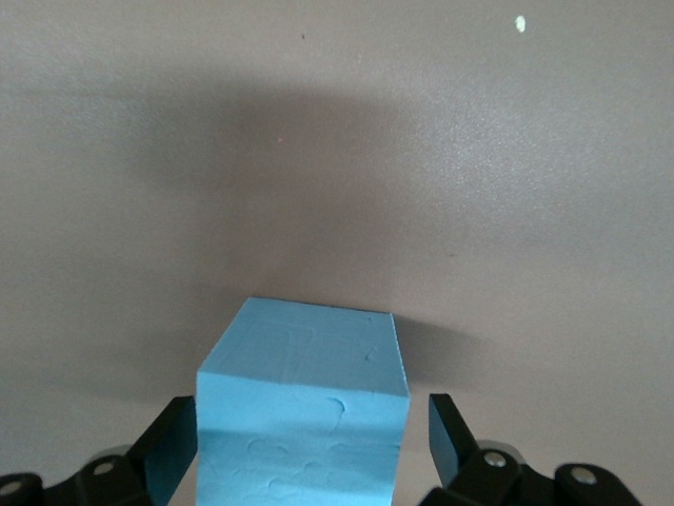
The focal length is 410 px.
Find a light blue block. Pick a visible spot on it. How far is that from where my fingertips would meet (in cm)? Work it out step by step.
Where the fingertips would meet: at (312, 403), depth ≈ 16.4 cm
Light blue block: at (302, 394), depth ≈ 11.5 cm
Ahead = object depth − fingertip depth = 11.5 − 16.4 = -4.9 cm
Right of the fingertips ≈ 0.0 cm
Down from the fingertips ≈ -2.0 cm
Straight-line distance = √(ahead² + right² + down²) = √((-4.9)² + 0.0² + (-2.0)²) = 5.3 cm
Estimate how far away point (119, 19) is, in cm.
14.1
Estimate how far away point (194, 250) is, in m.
0.163
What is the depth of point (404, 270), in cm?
16.2
